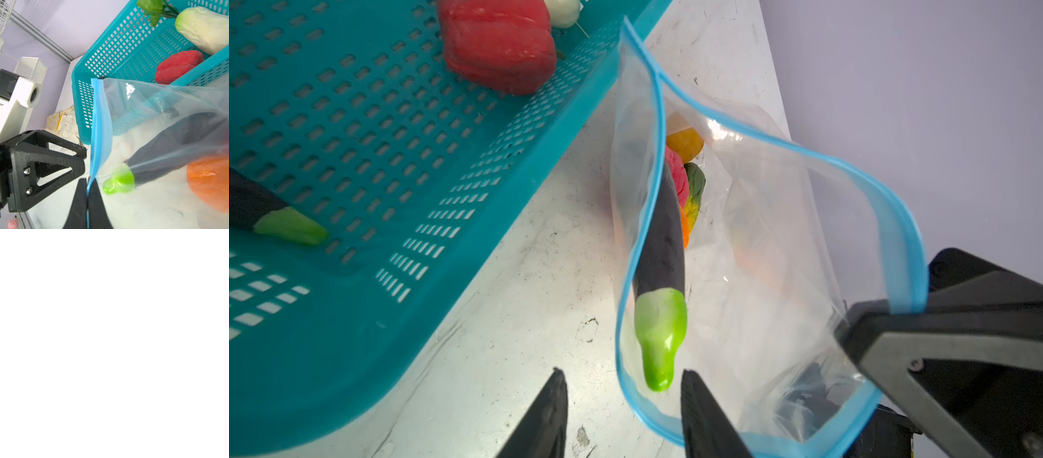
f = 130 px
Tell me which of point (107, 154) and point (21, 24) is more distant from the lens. Point (21, 24).
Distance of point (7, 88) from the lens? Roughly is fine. 5 inches.
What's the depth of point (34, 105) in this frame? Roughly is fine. 6 inches.
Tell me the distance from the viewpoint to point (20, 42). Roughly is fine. 20 inches.
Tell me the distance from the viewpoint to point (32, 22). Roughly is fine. 20 inches.
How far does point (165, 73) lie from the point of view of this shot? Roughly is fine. 11 inches.
